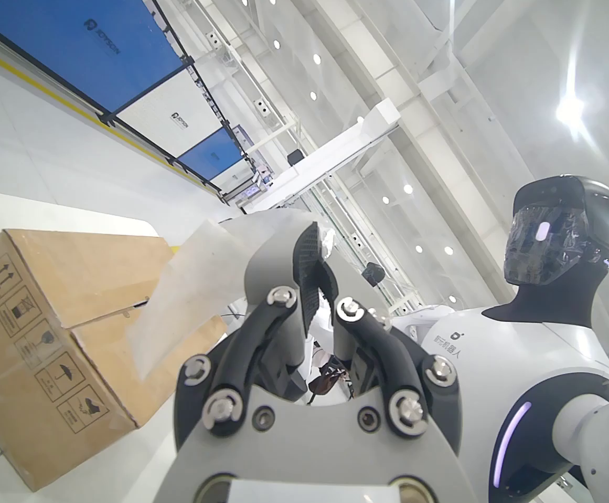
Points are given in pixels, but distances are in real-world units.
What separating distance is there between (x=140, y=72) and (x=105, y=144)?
78.3cm

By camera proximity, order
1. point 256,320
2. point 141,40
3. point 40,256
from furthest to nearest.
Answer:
point 141,40, point 40,256, point 256,320

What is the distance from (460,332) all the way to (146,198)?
2.71 m

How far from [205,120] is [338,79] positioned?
3038 mm

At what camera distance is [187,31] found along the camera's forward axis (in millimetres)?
4664

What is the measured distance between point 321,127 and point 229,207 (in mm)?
2930

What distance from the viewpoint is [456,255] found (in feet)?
17.43

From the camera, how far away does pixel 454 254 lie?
17.505 ft

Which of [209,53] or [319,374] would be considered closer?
[319,374]

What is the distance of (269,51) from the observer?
18.772 feet

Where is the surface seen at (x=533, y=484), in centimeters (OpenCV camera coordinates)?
(34.3, 35.6, 32.5)

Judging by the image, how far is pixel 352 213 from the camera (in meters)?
6.65

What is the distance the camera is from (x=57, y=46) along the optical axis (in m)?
1.73

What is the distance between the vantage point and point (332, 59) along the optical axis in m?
4.47

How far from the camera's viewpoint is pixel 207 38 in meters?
4.82

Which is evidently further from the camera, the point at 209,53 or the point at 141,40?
the point at 209,53

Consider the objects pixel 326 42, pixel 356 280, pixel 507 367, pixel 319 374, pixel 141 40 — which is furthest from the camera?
pixel 326 42

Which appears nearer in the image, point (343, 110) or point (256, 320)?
point (256, 320)

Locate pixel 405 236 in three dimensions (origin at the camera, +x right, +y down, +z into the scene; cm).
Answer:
(257.8, -39.4, 629.5)

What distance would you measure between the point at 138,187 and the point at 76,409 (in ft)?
8.55

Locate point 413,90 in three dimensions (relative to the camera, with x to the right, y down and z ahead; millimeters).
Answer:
(1814, -2713, 3955)

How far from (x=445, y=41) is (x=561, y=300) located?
433.9cm

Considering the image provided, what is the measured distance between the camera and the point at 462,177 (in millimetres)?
4074
